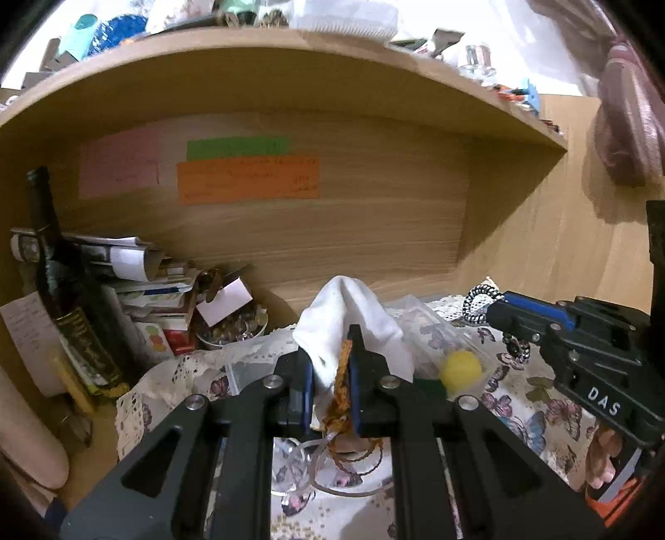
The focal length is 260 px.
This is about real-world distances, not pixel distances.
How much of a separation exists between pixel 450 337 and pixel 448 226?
0.900 feet

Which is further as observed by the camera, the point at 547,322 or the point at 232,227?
the point at 232,227

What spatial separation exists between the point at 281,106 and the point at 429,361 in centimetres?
39.7

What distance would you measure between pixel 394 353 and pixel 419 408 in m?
0.067

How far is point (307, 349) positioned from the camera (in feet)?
0.310

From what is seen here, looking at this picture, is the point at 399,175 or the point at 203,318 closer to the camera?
the point at 203,318

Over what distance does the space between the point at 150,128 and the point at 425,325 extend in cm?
46.4

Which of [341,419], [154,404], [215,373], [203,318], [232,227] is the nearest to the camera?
[341,419]

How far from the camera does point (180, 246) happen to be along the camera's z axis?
12.72 inches

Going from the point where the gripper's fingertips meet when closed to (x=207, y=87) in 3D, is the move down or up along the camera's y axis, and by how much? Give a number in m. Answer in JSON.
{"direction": "up", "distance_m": 0.194}

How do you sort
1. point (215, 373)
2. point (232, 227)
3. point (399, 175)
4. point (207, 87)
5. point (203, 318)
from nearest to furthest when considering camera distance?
point (207, 87)
point (215, 373)
point (203, 318)
point (232, 227)
point (399, 175)

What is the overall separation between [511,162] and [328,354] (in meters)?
0.462

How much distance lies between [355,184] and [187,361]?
1.111ft

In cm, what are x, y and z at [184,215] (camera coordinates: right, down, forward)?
(-20.7, -7.5, 31.1)

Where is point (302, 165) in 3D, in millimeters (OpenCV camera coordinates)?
(-43, -148, 342)

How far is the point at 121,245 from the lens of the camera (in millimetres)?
191

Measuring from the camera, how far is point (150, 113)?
200 millimetres

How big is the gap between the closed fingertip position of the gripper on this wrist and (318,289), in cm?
30.4

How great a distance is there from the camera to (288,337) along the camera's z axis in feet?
0.885

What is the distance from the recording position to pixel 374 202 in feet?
1.328

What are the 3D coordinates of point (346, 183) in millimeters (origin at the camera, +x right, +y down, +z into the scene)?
(20, -130, 375)

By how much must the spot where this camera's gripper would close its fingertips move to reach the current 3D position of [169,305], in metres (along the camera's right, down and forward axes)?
(-0.173, 0.004, 0.101)

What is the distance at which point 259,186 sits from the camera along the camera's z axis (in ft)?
1.095

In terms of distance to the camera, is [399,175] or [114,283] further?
[399,175]

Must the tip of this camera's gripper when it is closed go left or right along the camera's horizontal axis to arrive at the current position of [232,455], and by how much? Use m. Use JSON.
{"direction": "left", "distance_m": 0.024}

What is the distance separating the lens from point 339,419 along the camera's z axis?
0.091m

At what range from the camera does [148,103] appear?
162 millimetres
